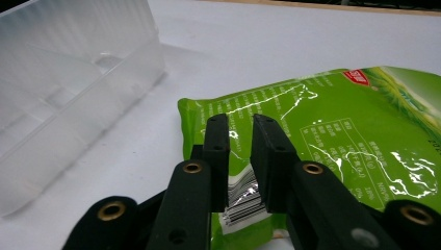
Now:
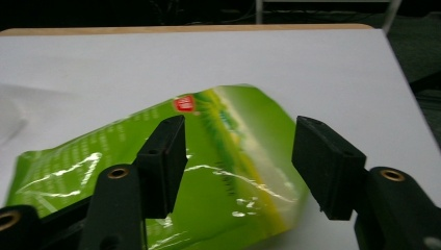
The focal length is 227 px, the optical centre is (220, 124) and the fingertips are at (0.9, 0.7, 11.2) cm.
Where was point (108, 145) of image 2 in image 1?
[280, 104]
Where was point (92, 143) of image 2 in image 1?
[264, 99]
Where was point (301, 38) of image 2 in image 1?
out of view
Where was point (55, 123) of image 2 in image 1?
[194, 78]
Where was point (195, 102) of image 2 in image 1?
[367, 77]
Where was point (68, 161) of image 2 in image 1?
[242, 112]
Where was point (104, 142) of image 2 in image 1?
[277, 100]
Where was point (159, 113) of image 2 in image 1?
[332, 81]
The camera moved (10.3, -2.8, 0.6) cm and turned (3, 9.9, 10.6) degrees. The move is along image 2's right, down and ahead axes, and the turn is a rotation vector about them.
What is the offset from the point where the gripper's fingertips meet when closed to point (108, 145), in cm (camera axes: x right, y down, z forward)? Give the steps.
In image 1: (280, 104)
Lens distortion: small
With the camera's turn undone = (280, 104) rotated by (-3, -9.9, -10.6) degrees = (236, 110)
Shift in x = 236 - 108 = 128 px
Pixels from centre = 236 - 220 = 16 px
Depth = (focal length * move right - pixels from centre * move ahead) / shift = (227 * 10.3 - 16 * 0.6) / 128 = (2338.1 - 9.6) / 128 = 2328.5 / 128 = 18.2 cm
Right of the camera = (x - centre x) * depth / focal length = (108 - 220) * 18.2 / 227 = -9.0 cm
Down from the camera = (y - centre y) * depth / focal length = (145 - 124) * 18.2 / 227 = 1.7 cm
Offset = (right, down, depth) - fingertips = (-9.0, 1.7, 18.2) - (0.9, 0.7, 11.2) = (-9.9, 1.0, 7.0) cm
Between the fingers? no
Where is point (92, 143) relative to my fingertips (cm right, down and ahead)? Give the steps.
In image 1: (264, 99)
Lens distortion: small
With the camera's turn undone = (264, 99) rotated by (-3, -9.9, -10.6) degrees = (220, 107)
Shift in x = 220 - 92 = 128 px
Pixels from centre = 220 - 220 = 0 px
Depth = (focal length * move right - pixels from centre * move ahead) / shift = (227 * 10.3 - 0 * 0.6) / 128 = (2338.1 - 0) / 128 = 2338.1 / 128 = 18.3 cm
Right of the camera = (x - centre x) * depth / focal length = (92 - 220) * 18.3 / 227 = -10.3 cm
Down from the camera = (y - centre y) * depth / focal length = (143 - 124) * 18.3 / 227 = 1.5 cm
Offset = (right, down, depth) - fingertips = (-10.3, 1.5, 18.3) - (0.9, 0.7, 11.2) = (-11.2, 0.8, 7.1) cm
Between the fingers? no
